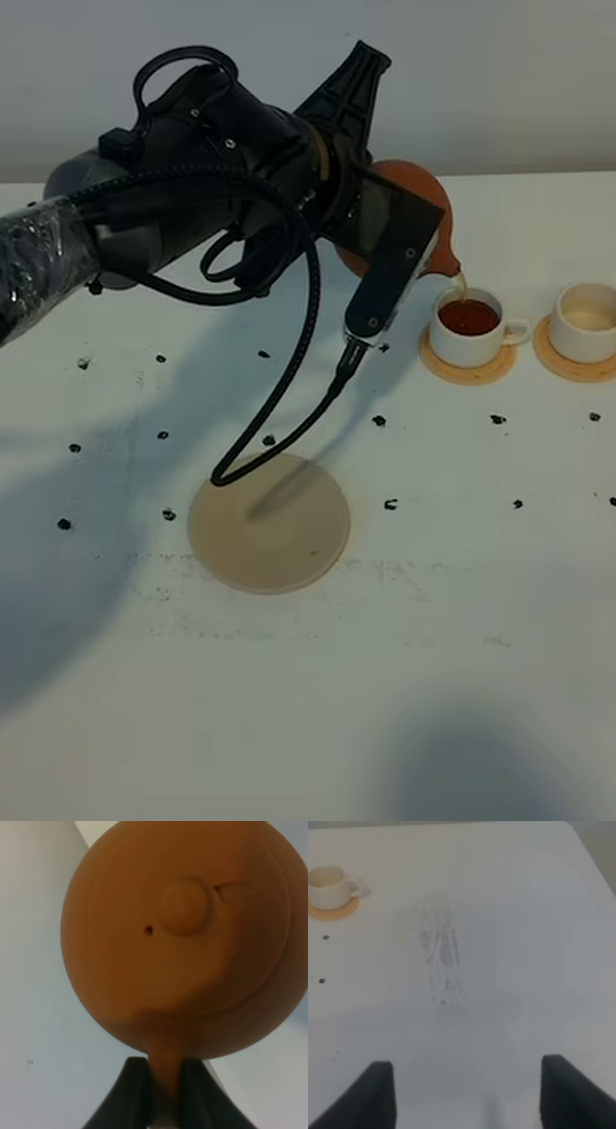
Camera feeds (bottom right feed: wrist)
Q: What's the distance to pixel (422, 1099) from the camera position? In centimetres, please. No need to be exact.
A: 34 centimetres
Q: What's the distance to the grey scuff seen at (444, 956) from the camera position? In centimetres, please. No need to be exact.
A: 47 centimetres
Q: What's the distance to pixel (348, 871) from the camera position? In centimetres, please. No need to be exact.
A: 58 centimetres
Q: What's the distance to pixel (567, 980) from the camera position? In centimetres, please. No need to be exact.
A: 46 centimetres
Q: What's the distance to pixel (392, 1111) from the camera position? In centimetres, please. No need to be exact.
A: 11 centimetres
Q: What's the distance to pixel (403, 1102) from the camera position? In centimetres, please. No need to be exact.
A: 34 centimetres
